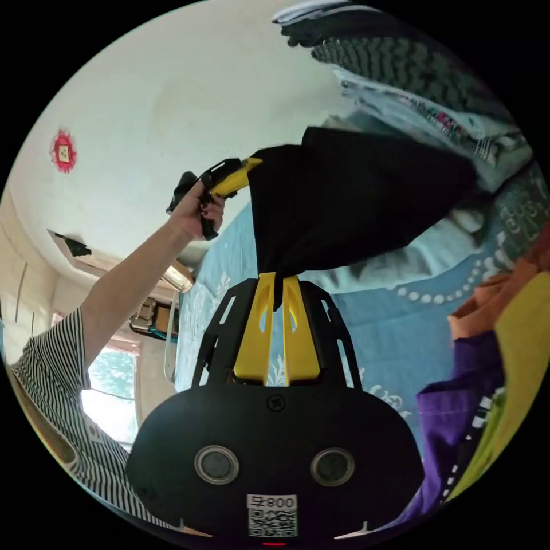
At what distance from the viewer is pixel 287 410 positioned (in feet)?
0.139

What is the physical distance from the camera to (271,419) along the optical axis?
0.040m

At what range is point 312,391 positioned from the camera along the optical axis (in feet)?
0.157
